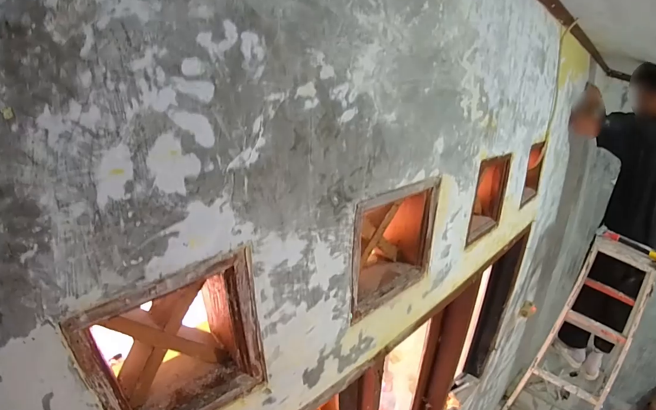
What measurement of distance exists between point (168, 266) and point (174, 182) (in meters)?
0.075

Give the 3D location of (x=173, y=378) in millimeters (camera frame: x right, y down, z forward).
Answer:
(-203, 212, 394)

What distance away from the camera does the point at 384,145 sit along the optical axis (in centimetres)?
45.8

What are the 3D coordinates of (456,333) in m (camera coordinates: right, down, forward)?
(0.405, 0.404, 1.052)

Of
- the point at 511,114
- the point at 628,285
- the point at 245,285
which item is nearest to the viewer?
the point at 245,285

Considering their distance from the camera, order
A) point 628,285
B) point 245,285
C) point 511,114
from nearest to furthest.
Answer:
point 245,285
point 511,114
point 628,285

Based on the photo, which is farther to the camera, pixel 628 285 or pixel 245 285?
pixel 628 285

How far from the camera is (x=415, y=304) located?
677 millimetres

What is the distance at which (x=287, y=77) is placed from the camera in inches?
12.79

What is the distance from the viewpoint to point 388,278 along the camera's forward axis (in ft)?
2.005

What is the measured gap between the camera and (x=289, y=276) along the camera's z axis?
1.348ft

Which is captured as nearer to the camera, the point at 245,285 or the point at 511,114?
the point at 245,285

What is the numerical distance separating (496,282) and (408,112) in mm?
1074

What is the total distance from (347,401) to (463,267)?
1.352 ft

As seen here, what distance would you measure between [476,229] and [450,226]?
18.0 centimetres

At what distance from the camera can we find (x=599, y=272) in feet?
4.552

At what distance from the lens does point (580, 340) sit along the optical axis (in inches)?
64.39

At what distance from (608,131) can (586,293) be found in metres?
0.917

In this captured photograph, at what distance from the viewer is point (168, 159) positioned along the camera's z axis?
0.269m

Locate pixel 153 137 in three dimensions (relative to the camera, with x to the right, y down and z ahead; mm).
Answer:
(-135, -55, 255)

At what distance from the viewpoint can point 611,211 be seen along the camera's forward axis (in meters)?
1.268

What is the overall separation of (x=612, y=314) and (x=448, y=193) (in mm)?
1569
